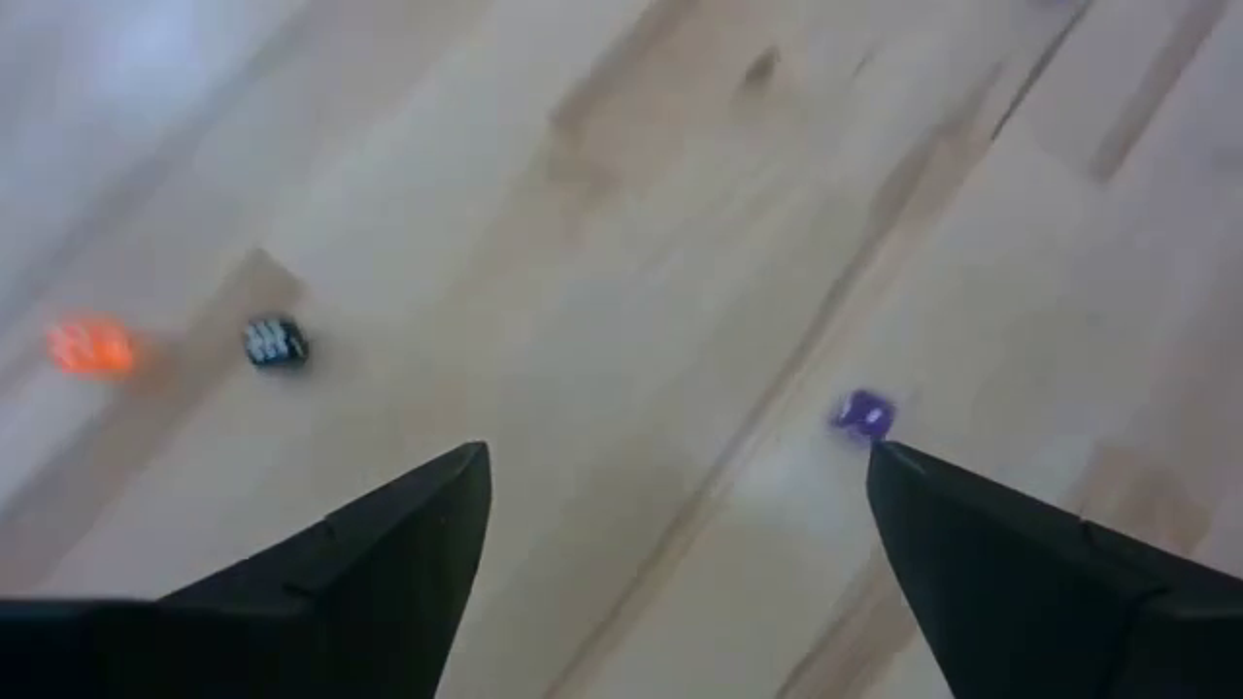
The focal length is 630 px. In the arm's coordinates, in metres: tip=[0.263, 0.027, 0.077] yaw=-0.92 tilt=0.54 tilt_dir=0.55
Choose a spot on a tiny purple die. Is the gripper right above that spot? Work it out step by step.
Tiny purple die: pixel (865, 416)
Where the gripper would land: (641, 470)
Error right in the picture ≈ 0.074 m
Error up in the picture ≈ 0.018 m
Picture right, in the arm's axes = (cos(yaw), sin(yaw)) = (cos(-0.92), sin(-0.92)) = (0.606, -0.796)
Picture up, in the arm's axes = (-sin(yaw), cos(yaw)) = (0.796, 0.606)
Move = error right × picture right + error up × picture up = 0.074 × (0.606, -0.796) + 0.018 × (0.796, 0.606) = (0.059, -0.048) m
New position = tip + move = (0.263, 0.027) + (0.059, -0.048) = (0.322, -0.021) m
Distance to move = √(0.059² + (-0.048)²) = 0.076 m
Lined up (within 0.02 m)? 0.076 ≥ 0.02, so no
